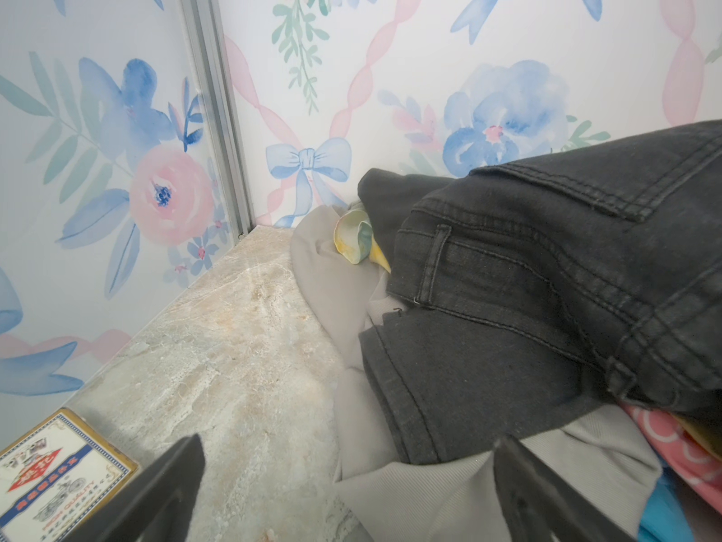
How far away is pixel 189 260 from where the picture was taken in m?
0.436

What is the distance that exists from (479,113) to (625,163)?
0.923 feet

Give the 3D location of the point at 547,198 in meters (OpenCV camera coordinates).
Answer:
(0.102, -0.037, 0.172)

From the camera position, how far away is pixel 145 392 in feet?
0.782

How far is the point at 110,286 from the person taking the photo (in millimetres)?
319

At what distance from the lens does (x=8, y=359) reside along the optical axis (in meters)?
0.235

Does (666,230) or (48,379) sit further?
(48,379)

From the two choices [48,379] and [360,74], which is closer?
[48,379]

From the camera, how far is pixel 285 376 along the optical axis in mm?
254

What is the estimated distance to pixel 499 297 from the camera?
0.711 feet

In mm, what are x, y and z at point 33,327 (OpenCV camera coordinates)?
(-287, 46, 251)

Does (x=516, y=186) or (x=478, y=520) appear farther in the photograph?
(x=516, y=186)

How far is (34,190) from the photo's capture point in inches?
9.63

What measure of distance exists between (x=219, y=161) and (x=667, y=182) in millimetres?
503

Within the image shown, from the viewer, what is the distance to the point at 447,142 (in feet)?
1.430

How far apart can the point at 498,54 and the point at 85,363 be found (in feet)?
1.863

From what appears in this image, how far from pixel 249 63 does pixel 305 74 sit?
0.275ft
